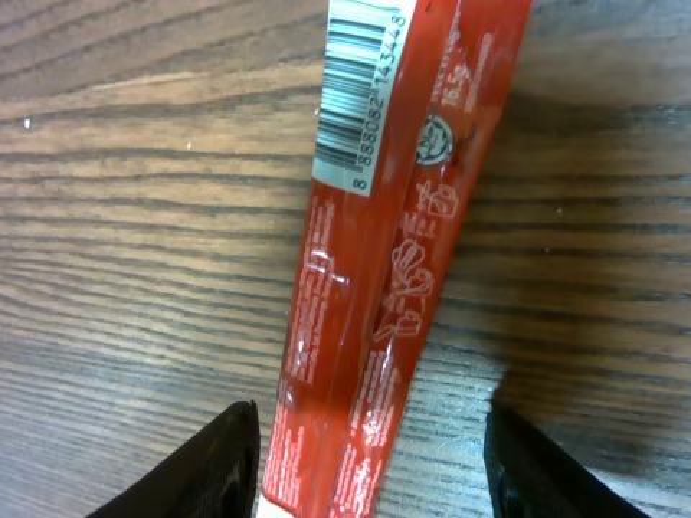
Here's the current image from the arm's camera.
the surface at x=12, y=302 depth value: 150 mm
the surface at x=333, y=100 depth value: 79 mm
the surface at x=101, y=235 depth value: 126 mm
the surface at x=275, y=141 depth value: 98 mm
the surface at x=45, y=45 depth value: 116 mm
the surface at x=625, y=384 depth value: 82 mm
